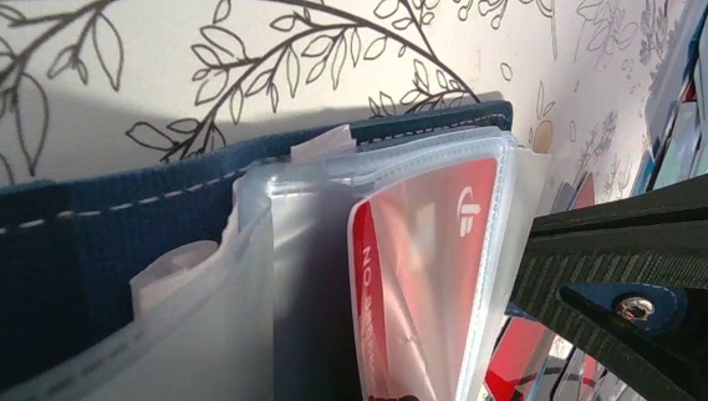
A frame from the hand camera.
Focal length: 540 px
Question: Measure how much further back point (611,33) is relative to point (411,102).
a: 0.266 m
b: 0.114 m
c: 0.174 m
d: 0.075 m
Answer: d: 0.075 m

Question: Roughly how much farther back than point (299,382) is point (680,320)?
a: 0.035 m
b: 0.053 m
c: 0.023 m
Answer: b: 0.053 m

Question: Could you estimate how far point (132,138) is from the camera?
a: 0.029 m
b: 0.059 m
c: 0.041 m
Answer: b: 0.059 m

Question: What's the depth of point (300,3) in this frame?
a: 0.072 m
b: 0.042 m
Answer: a: 0.072 m

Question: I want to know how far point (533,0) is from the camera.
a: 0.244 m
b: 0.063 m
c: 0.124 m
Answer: c: 0.124 m

